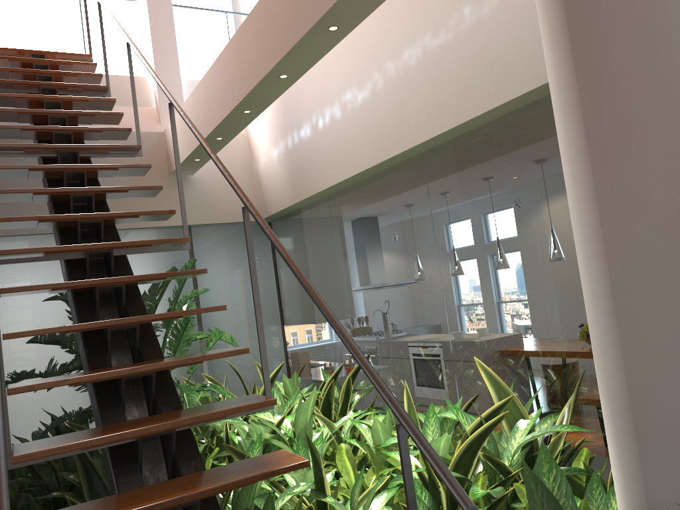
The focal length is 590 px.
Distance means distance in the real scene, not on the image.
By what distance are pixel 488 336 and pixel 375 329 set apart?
1.11 meters

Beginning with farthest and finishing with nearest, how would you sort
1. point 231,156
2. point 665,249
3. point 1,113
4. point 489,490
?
point 231,156
point 1,113
point 489,490
point 665,249

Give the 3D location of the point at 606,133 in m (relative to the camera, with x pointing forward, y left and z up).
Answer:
(1.37, -0.62, 0.28)

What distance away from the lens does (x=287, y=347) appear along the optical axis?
543 cm

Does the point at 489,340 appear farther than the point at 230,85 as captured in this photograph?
No

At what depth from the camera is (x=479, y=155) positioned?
3084 mm

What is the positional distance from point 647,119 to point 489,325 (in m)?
1.92

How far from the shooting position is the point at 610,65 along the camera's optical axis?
136cm

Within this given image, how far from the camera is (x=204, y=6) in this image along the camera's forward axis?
22.7ft

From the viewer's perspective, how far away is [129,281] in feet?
7.72

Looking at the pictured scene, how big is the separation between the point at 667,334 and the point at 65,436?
166cm

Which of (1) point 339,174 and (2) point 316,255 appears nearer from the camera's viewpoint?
(1) point 339,174

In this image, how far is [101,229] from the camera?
273 cm

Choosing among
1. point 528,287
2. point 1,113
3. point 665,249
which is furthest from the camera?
point 1,113

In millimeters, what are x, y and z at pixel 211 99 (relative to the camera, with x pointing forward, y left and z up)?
(3931, 858, 1040)

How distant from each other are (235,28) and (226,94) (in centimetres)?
377

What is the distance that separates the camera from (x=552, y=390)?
110 inches

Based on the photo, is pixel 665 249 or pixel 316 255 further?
pixel 316 255

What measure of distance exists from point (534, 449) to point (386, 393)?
1.23 m

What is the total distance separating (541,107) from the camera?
2.71 m

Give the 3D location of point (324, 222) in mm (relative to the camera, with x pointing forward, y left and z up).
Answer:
(4616, 122, 252)

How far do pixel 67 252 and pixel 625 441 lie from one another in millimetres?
2141

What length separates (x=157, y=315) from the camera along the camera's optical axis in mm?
2182
